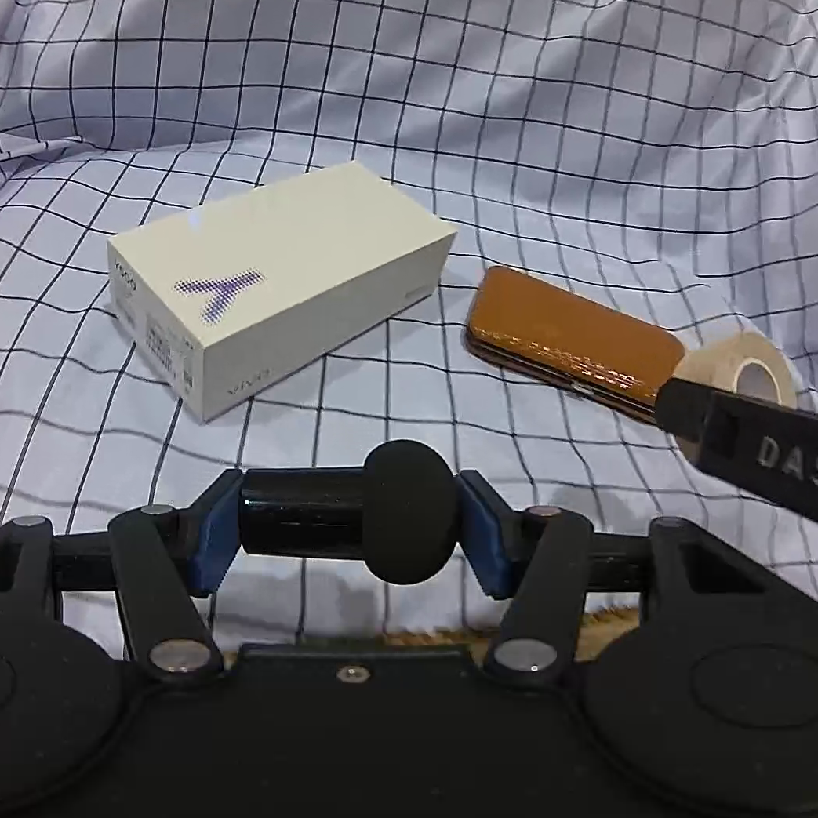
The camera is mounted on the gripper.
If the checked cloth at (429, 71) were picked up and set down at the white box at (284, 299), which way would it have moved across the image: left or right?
Left
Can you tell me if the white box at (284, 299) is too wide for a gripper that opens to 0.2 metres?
No
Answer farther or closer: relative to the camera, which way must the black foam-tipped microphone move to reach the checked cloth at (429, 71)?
Farther
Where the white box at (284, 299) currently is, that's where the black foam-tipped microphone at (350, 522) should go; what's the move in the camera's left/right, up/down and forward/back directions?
Left by 0.032 metres; up by 0.062 metres; forward by 0.136 metres
